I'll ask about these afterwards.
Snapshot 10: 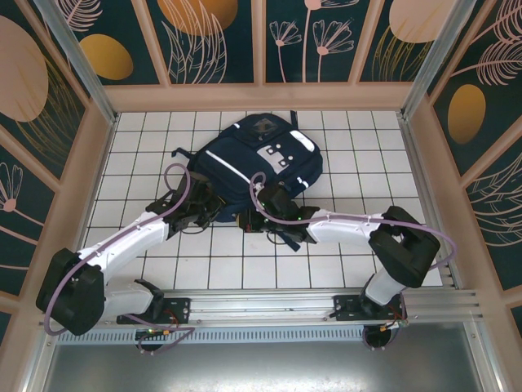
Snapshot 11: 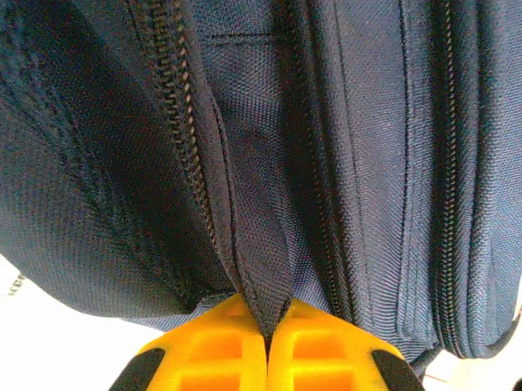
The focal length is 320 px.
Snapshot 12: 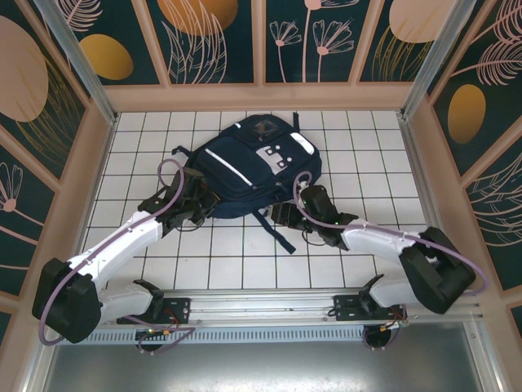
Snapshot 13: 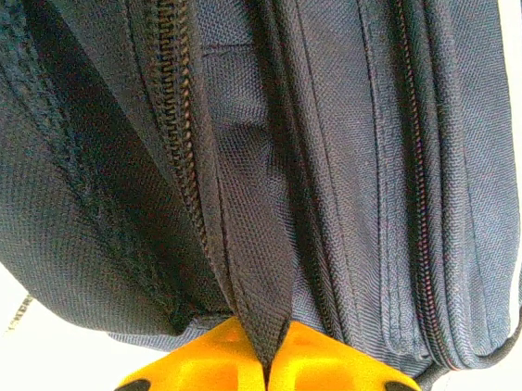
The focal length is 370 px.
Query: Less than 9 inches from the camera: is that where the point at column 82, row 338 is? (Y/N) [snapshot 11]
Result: Y.
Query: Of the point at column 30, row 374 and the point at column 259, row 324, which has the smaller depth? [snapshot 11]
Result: The point at column 259, row 324.
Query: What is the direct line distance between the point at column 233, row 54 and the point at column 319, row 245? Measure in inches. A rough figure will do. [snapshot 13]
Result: 2 inches.
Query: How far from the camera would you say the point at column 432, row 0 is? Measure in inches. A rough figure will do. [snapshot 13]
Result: 4 inches.
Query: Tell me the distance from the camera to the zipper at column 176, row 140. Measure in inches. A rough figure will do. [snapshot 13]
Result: 3 inches.
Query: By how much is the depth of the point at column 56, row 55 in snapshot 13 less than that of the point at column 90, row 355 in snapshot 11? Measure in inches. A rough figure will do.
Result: 3 inches.
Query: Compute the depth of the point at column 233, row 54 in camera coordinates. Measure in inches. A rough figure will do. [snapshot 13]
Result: 4 inches.
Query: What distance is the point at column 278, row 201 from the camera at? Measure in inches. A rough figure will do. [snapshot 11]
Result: 4 inches.
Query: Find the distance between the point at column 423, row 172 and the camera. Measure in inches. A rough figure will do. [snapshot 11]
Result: 4 inches.
